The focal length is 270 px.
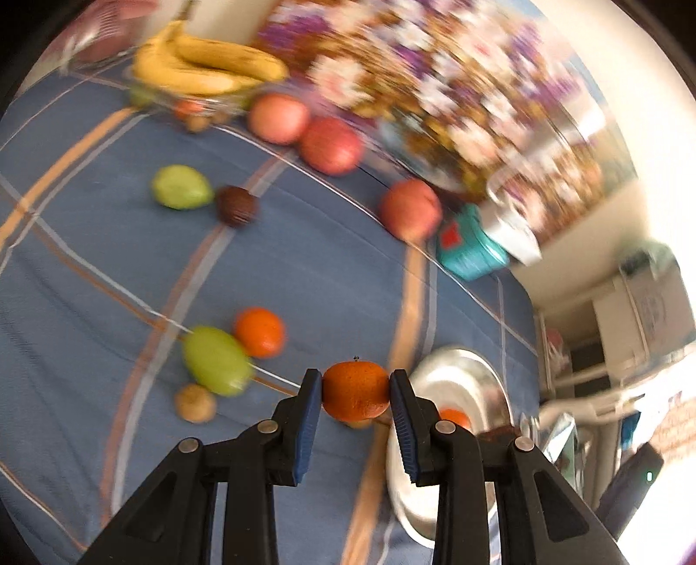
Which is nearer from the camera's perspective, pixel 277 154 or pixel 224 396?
pixel 224 396

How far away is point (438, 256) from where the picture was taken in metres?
0.38

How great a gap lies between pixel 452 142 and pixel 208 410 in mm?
403

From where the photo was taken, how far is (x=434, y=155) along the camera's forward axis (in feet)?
1.05

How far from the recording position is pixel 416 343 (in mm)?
284

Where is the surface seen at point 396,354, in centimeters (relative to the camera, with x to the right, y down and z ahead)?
(4.5, 5.0, 26.6)

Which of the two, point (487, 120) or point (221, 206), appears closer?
point (221, 206)

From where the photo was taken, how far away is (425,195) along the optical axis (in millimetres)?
296

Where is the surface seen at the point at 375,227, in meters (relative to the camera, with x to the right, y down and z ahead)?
(0.029, -0.095, 0.316)

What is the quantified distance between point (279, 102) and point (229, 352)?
27.5 cm

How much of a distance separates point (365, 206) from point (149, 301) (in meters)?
0.26

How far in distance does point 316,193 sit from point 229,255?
0.13m

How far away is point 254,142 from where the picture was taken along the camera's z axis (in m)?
0.26

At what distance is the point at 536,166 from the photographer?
0.945 ft

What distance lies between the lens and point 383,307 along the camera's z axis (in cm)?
27.6

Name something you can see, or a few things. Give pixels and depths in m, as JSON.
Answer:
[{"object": "teal box", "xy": [467, 245], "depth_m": 0.336}, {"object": "small brown fruit", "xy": [195, 401], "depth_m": 0.144}, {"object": "dark fruit", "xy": [237, 205], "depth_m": 0.202}, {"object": "steel bowl", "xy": [470, 369], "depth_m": 0.305}, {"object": "blue checked cloth", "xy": [305, 270], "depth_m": 0.243}, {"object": "small orange tangerine", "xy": [356, 390], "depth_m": 0.106}]

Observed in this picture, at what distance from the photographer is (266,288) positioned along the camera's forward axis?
8.53 inches

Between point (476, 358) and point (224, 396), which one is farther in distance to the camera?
point (476, 358)
